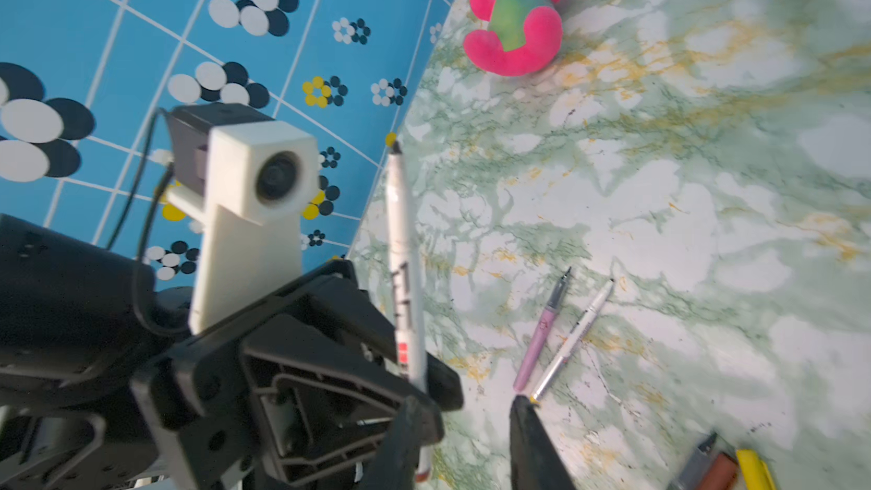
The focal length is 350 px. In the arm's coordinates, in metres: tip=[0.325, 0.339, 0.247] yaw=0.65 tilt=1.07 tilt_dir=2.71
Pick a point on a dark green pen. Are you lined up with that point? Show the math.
Dark green pen: pixel (686, 481)
Going straight down, the gripper lands at: (667, 391)
Error right in the picture ≈ 0.002 m
Error up in the picture ≈ -0.052 m
Picture right, in the arm's axes = (cos(yaw), sin(yaw)) = (cos(0.65), sin(0.65)) = (0.796, 0.605)
Picture up, in the arm's axes = (-sin(yaw), cos(yaw)) = (-0.605, 0.796)
Move = error right × picture right + error up × picture up = 0.002 × (0.796, 0.605) + (-0.052) × (-0.605, 0.796) = (0.033, -0.040) m
New position = tip + move = (0.325, 0.339) + (0.033, -0.040) = (0.358, 0.299) m
Distance to move = √(0.033² + (-0.040)²) = 0.052 m
Lined up (within 0.02 m)? 0.052 ≥ 0.02, so no
